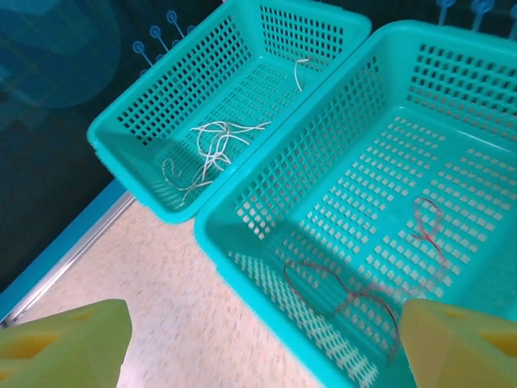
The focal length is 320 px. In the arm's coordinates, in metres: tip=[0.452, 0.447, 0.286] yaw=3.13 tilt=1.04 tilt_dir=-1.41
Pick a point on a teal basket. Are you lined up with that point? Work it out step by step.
Teal basket: pixel (414, 120)
Spot straight below the gripper: (330, 359)
Gap right in the image ~ 0.136 m
Gap up in the image ~ 0.286 m
Image right, in the arm's axes = (cos(yaw), sin(yaw)) = (cos(3.13), sin(3.13)) = (-1.000, 0.012)
Image up, in the arm's axes = (-sin(yaw), cos(yaw)) = (-0.012, -1.000)
Move = gap right * image right + gap up * image up = 0.136 * (-1.000, 0.012) + 0.286 * (-0.012, -1.000) = (-0.139, -0.284) m
New position = tip + move = (0.452, 0.447) + (-0.139, -0.284) = (0.313, 0.163) m
Distance to move = sqrt((-0.139)**2 + (-0.284)**2) = 0.316 m
Lined up (within 0.02 m)? 0.316 >= 0.02, so no
